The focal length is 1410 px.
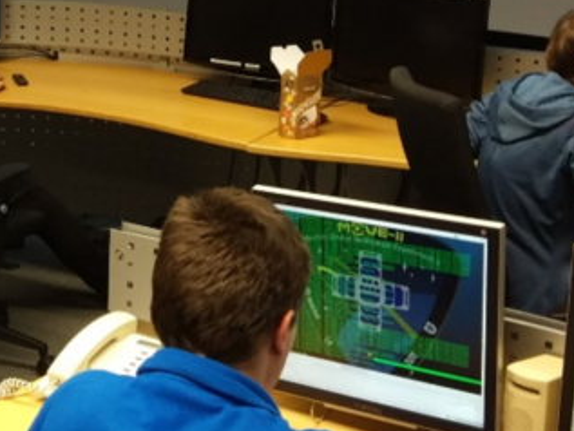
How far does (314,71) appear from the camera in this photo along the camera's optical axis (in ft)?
13.8

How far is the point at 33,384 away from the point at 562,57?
1.49 metres

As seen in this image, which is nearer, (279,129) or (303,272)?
(303,272)

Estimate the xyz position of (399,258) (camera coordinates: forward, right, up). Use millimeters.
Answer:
(2135, 170, -64)

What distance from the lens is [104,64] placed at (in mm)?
5128

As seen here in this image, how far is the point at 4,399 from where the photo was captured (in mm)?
2396

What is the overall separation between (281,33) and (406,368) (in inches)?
103

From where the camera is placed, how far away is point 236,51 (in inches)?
188

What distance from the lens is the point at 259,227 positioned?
5.30 ft

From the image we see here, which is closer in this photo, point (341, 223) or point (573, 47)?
point (341, 223)

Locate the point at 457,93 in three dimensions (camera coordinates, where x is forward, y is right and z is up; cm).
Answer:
(433, 52, 38)

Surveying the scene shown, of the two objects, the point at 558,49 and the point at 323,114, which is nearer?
the point at 558,49

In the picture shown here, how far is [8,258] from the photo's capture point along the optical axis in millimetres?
5224

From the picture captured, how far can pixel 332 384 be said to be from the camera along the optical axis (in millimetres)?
2278

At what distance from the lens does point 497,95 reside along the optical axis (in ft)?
10.8

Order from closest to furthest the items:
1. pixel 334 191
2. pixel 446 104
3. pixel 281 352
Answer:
pixel 281 352 < pixel 446 104 < pixel 334 191

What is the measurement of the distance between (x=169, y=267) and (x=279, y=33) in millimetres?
3148

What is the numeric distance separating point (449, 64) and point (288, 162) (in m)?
1.02

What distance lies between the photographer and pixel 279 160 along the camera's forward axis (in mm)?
4840

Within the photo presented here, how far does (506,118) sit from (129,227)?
3.48 ft

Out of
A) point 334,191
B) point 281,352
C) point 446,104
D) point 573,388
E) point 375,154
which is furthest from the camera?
point 334,191

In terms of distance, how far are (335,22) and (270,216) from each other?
2.98 metres

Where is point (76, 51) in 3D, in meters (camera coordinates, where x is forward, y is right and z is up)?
(5.17, -0.77, 0.60)
